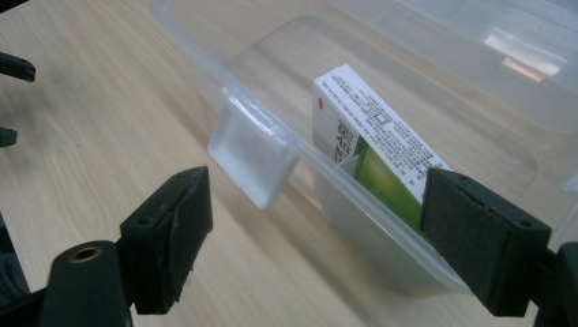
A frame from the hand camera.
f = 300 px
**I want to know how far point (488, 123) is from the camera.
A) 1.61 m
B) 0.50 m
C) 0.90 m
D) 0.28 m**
D)

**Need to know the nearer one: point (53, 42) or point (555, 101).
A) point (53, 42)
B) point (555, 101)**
B)

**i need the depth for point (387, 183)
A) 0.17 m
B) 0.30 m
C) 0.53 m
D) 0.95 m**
A)

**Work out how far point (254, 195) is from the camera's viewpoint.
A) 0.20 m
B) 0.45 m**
A)

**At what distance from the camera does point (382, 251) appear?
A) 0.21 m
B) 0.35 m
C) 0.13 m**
A)

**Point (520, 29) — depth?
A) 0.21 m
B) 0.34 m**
B)

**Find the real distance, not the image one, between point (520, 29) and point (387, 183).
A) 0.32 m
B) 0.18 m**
A)

